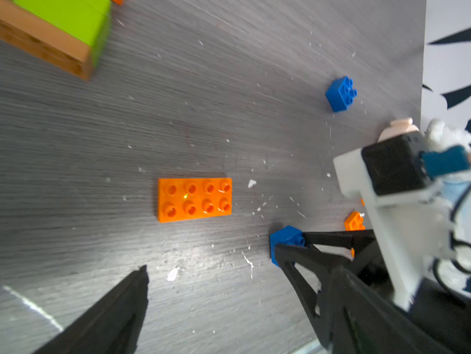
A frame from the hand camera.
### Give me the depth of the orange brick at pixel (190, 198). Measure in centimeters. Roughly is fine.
16cm

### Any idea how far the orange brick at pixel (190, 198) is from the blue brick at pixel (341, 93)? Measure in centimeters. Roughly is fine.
24cm

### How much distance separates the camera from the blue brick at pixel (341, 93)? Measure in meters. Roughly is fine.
0.27m

